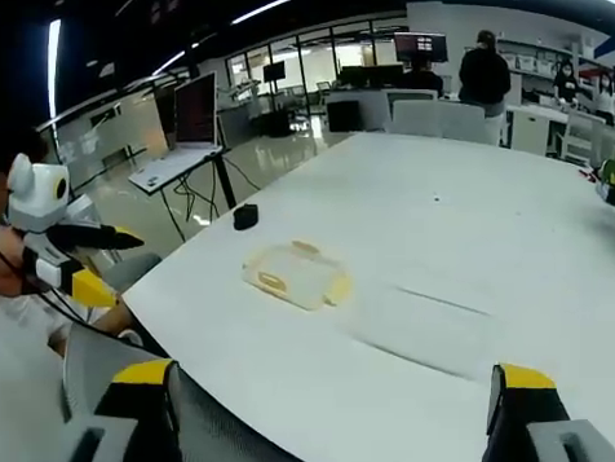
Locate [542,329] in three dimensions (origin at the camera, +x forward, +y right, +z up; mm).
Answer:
(256, 324, -139)

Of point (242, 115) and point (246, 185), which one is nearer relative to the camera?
point (246, 185)

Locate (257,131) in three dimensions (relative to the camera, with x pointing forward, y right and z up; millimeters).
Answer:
(5211, -1032, 2009)

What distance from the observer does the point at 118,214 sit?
307.0 cm

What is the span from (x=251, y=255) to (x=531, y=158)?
1039mm

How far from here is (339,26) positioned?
4418mm

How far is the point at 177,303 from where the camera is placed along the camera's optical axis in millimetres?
454

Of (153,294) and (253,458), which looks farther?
(153,294)

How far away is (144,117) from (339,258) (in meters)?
6.122

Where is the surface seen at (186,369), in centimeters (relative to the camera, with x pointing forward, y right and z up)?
(33.0, -17.9, -19.8)

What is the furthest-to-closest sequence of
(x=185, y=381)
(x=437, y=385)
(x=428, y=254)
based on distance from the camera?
(x=428, y=254), (x=185, y=381), (x=437, y=385)

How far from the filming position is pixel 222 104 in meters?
5.145

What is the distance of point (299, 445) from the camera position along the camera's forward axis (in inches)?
8.90

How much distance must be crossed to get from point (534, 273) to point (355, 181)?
53.1 centimetres

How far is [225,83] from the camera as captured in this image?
5.577m

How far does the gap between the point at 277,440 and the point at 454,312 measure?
0.287 metres

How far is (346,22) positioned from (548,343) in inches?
236.01

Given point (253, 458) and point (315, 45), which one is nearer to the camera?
point (253, 458)

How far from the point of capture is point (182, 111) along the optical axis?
86.2cm

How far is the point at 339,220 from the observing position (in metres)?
0.596

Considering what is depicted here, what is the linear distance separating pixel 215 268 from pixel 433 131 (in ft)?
3.593

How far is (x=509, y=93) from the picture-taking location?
6.489 ft

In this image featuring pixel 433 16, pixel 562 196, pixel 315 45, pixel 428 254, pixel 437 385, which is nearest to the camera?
pixel 437 385
